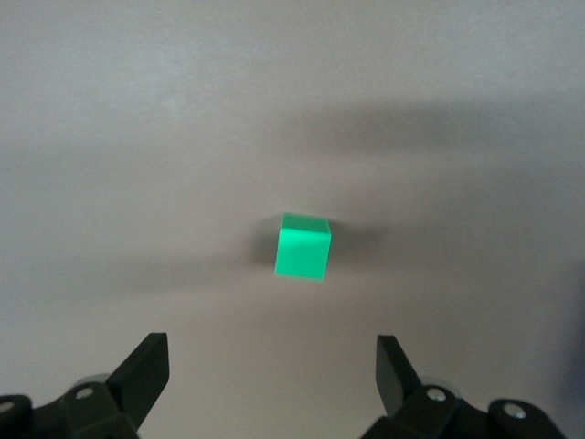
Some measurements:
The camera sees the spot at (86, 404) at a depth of 99 millimetres.
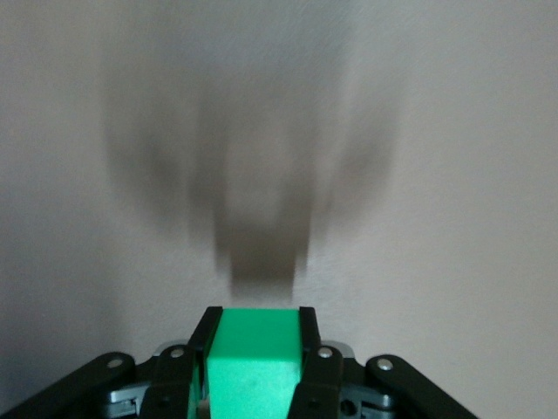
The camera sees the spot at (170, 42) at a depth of 166 millimetres.
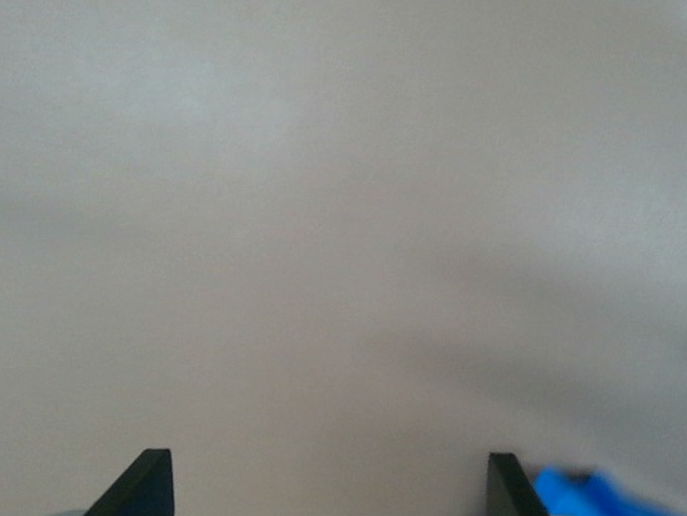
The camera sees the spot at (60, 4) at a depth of 525 millimetres.
